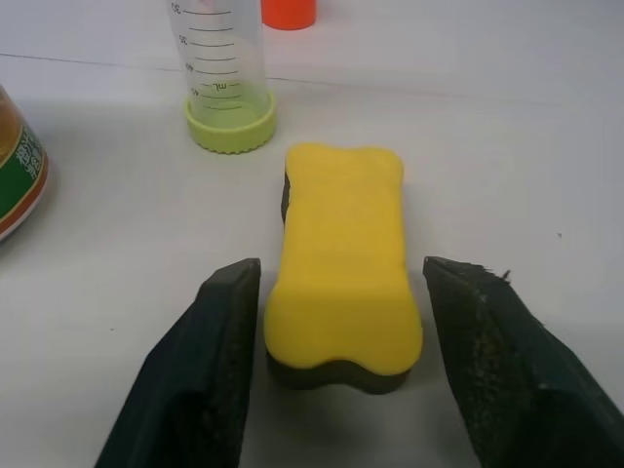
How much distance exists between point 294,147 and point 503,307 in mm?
80

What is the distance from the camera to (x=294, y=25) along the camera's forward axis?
8.70 inches

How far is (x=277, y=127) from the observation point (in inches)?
6.62

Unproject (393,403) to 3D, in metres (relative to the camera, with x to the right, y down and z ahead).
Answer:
(0.020, 0.041, 0.094)

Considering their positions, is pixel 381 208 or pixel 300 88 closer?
pixel 381 208

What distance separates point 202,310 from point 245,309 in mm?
16

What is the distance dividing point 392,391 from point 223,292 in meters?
0.049

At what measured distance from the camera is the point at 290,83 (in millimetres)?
189

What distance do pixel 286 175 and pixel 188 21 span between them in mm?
58

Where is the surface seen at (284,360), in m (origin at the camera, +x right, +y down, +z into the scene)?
(-0.006, 0.027, 0.084)

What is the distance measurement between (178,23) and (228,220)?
0.066 meters

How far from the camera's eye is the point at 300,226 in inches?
4.11

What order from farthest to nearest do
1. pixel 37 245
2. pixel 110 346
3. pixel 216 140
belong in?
pixel 216 140 > pixel 37 245 > pixel 110 346

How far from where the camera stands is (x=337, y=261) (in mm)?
95

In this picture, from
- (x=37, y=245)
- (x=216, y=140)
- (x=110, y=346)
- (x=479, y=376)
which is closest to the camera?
(x=479, y=376)

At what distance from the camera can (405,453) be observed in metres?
0.086

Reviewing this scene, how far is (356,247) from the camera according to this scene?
9.9 cm

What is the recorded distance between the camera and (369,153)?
0.125 metres

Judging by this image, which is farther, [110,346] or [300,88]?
[300,88]

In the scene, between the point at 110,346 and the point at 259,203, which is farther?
the point at 259,203

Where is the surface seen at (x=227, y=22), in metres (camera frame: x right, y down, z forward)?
(-0.026, -0.068, 0.122)

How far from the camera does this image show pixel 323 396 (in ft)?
0.313

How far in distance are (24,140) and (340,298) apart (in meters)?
0.113
